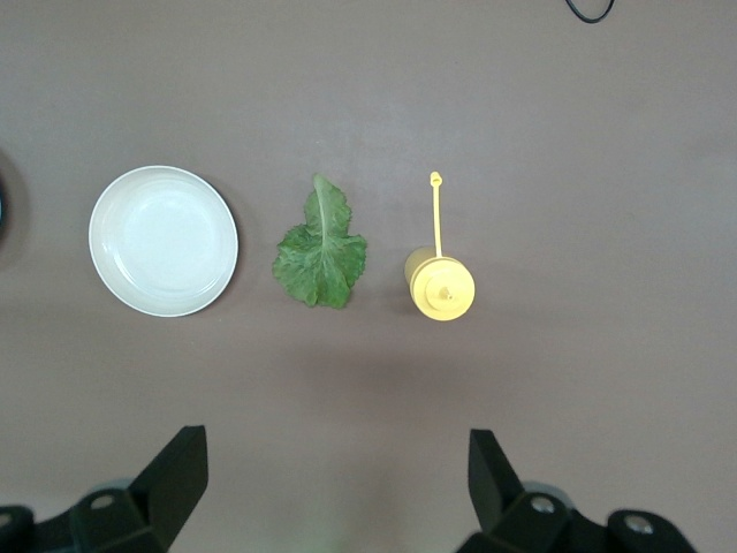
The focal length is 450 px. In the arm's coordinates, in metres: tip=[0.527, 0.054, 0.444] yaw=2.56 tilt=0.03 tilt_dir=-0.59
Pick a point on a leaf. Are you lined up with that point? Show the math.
Leaf: at (318, 265)
Where the gripper would land: (370, 284)
Offset right in the picture ≈ -0.069 m
Offset up in the picture ≈ 0.028 m
Picture right, in the arm's axes = (cos(yaw), sin(yaw)) = (cos(2.56), sin(2.56)) = (-0.836, 0.549)
Picture up, in the arm's axes = (-sin(yaw), cos(yaw)) = (-0.549, -0.836)
Move = offset right × picture right + offset up × picture up = -0.069 × (-0.836, 0.549) + 0.028 × (-0.549, -0.836) = (0.042, -0.061) m
New position = tip + move = (0.527, 0.054) + (0.042, -0.061) = (0.569, -0.007) m
Distance to move = √(0.042² + (-0.061)²) = 0.074 m
Lined up (within 0.02 m)? 0.074 ≥ 0.02, so no
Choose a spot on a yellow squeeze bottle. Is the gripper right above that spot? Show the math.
Yellow squeeze bottle: at (441, 285)
Where the gripper would land: (370, 284)
Offset right in the picture ≈ 0.074 m
Offset up in the picture ≈ 0.021 m
Picture right, in the arm's axes = (cos(yaw), sin(yaw)) = (cos(2.56), sin(2.56)) = (-0.836, 0.549)
Picture up, in the arm's axes = (-sin(yaw), cos(yaw)) = (-0.549, -0.836)
Move = offset right × picture right + offset up × picture up = 0.074 × (-0.836, 0.549) + 0.021 × (-0.549, -0.836) = (-0.073, 0.023) m
New position = tip + move = (0.527, 0.054) + (-0.073, 0.023) = (0.454, 0.077) m
Distance to move = √((-0.073)² + 0.023²) = 0.077 m
Lined up (within 0.02 m)? 0.077 ≥ 0.02, so no
